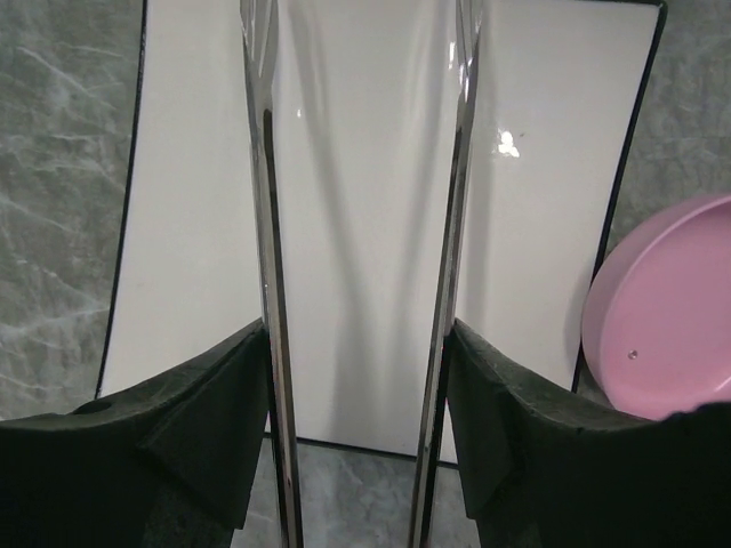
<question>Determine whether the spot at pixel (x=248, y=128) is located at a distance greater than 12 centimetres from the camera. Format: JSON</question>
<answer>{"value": true}</answer>
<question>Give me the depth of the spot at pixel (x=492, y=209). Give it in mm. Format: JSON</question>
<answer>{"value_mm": 201}</answer>
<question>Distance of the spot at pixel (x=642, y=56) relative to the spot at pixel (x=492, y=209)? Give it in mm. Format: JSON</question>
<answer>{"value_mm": 86}</answer>
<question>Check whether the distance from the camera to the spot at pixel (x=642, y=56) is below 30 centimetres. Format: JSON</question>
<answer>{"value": true}</answer>
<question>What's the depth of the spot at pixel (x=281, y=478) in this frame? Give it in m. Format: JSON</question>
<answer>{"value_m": 0.228}</answer>
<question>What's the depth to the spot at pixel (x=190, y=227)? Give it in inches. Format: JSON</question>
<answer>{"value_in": 8.0}</answer>
